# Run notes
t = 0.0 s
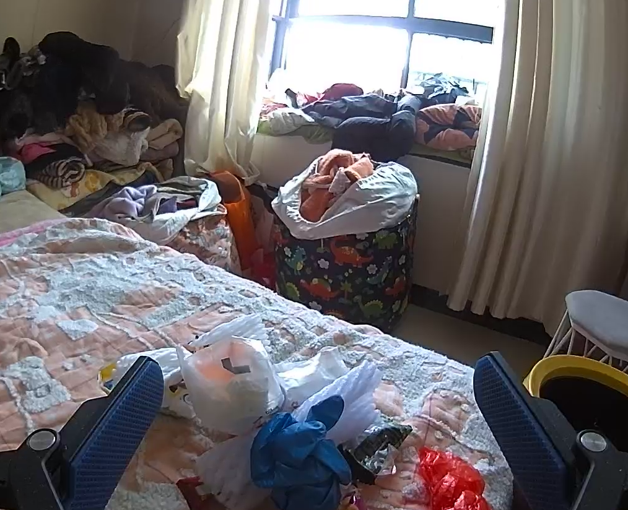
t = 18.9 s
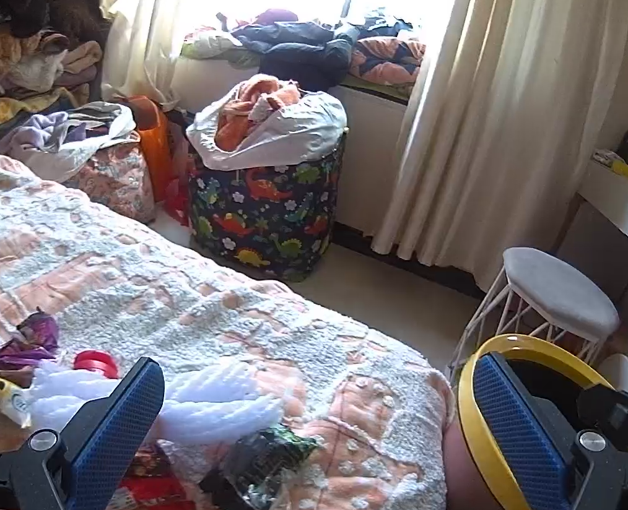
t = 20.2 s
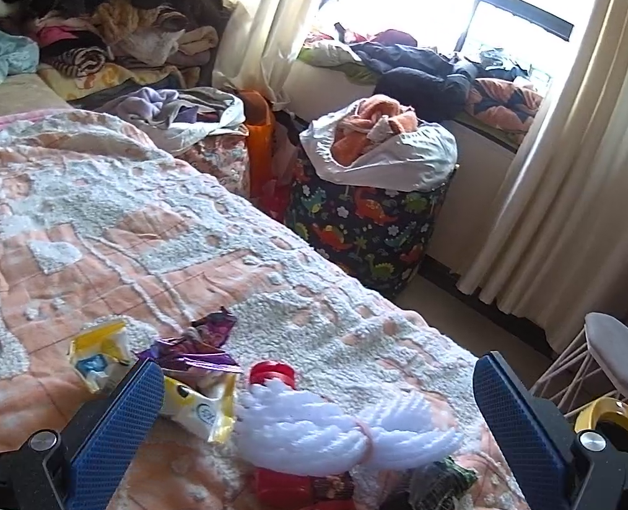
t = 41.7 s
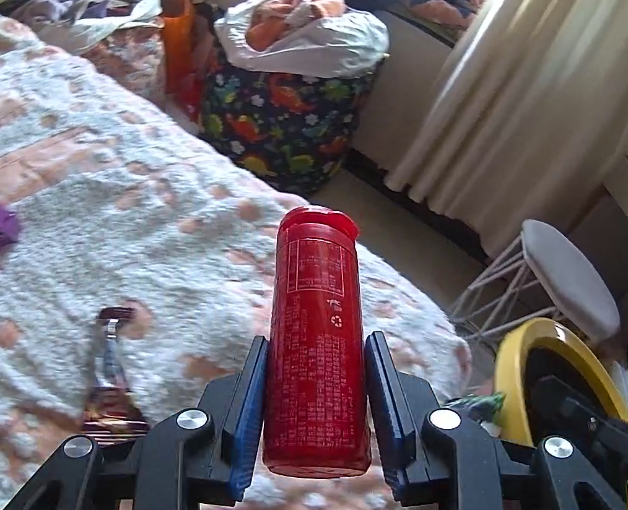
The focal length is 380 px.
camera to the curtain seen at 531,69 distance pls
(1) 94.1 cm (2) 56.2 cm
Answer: 1
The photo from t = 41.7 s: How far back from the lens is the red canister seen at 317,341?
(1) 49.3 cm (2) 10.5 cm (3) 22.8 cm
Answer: 2
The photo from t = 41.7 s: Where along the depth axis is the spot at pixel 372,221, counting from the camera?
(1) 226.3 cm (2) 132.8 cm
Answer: 2
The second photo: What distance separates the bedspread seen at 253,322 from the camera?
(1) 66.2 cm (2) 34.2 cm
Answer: 2
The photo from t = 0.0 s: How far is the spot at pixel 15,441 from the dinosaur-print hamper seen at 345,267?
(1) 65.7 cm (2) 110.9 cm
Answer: 2
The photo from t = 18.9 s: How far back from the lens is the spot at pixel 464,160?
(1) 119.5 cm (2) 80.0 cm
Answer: 1
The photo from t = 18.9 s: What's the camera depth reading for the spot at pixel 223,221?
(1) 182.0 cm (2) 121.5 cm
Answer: 2
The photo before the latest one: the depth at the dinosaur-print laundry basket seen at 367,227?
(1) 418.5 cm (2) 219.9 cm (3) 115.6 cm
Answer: 3
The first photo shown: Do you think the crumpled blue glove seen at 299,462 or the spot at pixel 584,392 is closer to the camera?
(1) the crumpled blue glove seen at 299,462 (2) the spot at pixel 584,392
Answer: 1
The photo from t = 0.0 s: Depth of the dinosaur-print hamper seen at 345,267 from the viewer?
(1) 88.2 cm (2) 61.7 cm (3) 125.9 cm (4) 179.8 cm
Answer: 3
